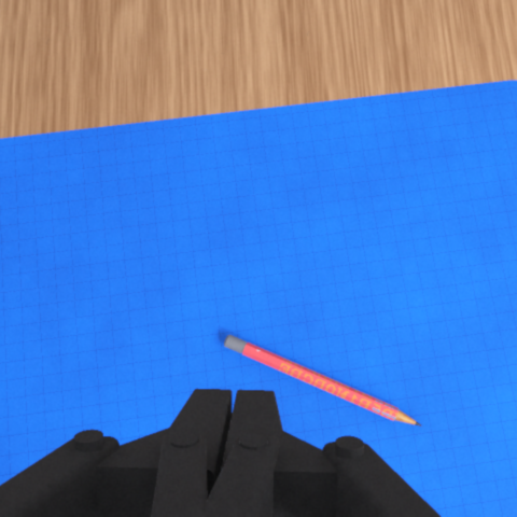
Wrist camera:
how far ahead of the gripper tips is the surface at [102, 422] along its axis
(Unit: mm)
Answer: 187mm
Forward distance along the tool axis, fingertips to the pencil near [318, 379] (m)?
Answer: 0.19m
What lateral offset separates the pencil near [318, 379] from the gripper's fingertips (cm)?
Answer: right: 3cm
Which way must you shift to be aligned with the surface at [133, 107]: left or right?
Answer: left
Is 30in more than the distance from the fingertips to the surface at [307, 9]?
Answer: yes
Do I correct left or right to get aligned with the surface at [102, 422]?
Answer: left
